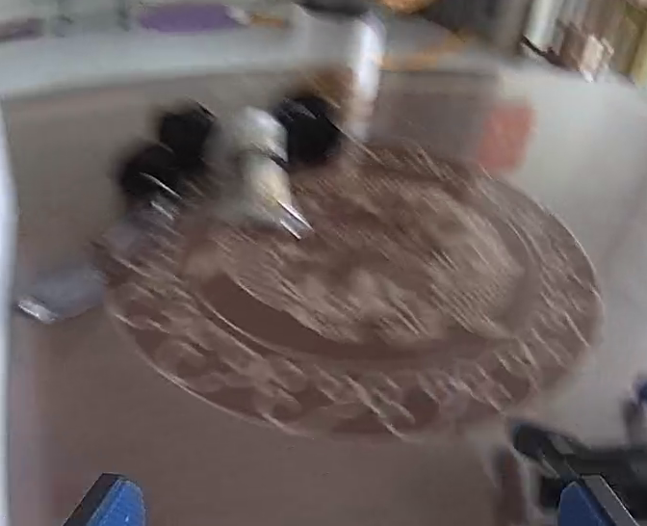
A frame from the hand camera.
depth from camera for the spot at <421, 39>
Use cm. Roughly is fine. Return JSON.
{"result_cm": 251}
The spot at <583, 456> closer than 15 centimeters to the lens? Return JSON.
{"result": false}
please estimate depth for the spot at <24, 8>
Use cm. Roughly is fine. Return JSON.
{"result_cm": 235}
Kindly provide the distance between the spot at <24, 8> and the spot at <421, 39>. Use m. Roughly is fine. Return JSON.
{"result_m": 1.84}
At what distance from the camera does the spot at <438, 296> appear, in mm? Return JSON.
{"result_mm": 391}
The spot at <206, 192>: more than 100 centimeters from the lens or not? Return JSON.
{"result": false}
